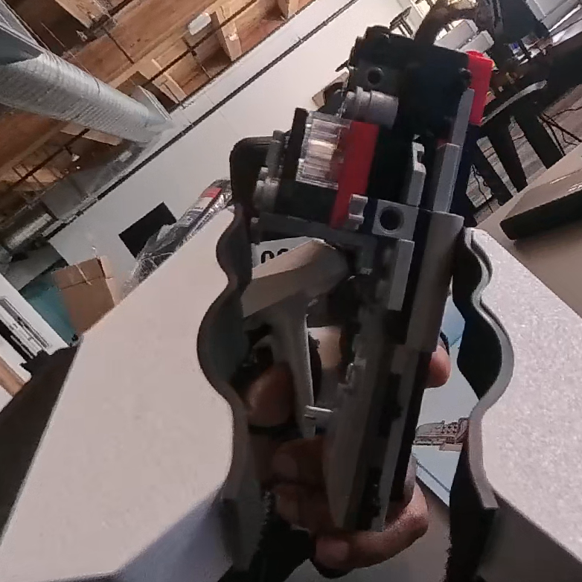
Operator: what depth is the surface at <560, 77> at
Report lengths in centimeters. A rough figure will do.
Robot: That's 153 centimeters.
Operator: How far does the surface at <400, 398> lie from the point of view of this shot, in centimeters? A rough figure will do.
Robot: Its depth is about 15 centimeters.
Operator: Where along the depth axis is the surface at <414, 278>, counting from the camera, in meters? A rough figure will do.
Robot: 0.14 meters, roughly.
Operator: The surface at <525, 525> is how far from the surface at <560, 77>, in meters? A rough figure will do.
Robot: Around 1.73 meters.
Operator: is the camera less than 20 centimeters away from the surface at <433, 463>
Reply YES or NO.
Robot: NO.
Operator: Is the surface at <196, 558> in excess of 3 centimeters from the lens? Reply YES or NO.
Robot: YES.
